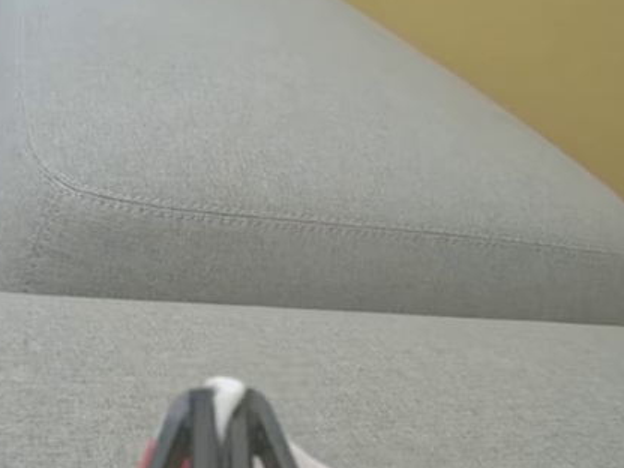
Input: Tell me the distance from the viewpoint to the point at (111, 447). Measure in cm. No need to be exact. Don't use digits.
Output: twenty centimetres
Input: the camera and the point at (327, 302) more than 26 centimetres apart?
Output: yes
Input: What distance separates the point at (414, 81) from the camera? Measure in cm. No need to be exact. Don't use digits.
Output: seventy-seven centimetres
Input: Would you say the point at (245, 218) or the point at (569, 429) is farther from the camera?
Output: the point at (245, 218)
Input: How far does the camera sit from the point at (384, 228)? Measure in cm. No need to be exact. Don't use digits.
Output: fifty-two centimetres
